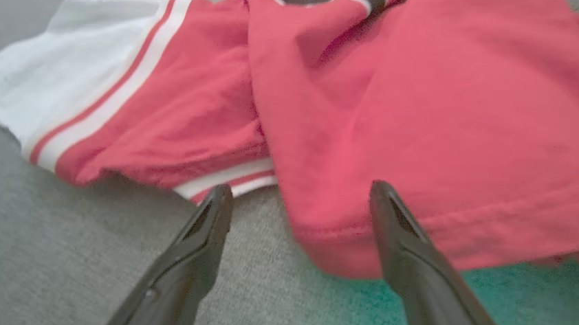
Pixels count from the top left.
Input: How far from pixel (504, 5) is pixel (332, 244)? Give it in cm. Just the number.
Output: 14.7
Input: Pixel (23, 227) closer than 8.2 centimeters to the lens? Yes or no?
Output: No.
Input: Depth to pixel (504, 5), please. Give it in cm. Just the number.
Output: 16.3
Input: What margin of depth does pixel (224, 9) have over pixel (332, 244)? Give it in cm. Just the number.
Output: 11.9
Input: What's the 3D distance pixel (313, 223) to pixel (210, 117)? Give it in cm. Just the number.
Output: 7.3
